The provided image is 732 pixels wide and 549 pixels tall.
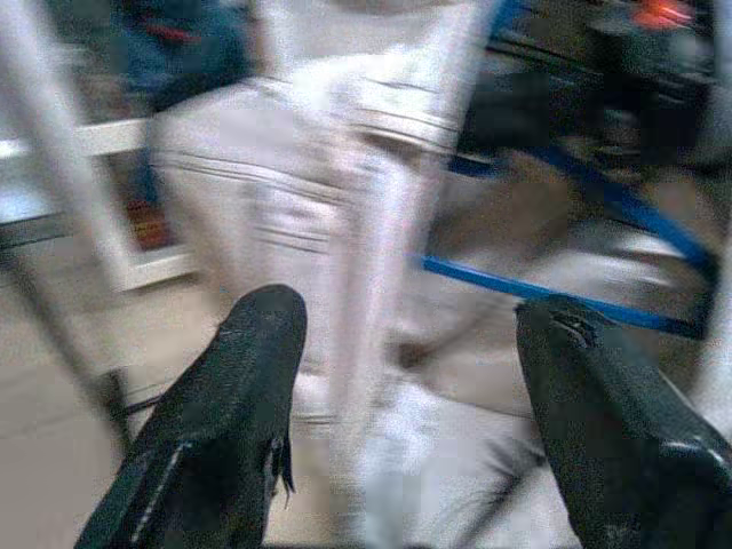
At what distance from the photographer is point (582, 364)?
0.235ft

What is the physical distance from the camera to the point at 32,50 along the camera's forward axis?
83.4cm

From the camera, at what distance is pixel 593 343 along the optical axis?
0.073 meters

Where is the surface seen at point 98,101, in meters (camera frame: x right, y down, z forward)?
(-0.545, -0.349, 0.925)

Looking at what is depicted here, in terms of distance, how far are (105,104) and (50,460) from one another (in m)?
0.692

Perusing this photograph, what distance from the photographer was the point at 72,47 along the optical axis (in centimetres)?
90.1

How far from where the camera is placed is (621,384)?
66 mm

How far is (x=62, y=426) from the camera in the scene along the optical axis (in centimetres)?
89.7

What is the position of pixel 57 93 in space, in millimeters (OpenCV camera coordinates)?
(-591, -344, 872)

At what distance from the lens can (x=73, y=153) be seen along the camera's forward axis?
0.917 meters

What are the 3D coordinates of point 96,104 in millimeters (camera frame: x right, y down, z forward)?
(-547, -341, 922)

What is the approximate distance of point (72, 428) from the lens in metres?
0.894

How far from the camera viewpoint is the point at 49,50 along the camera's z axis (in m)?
0.864
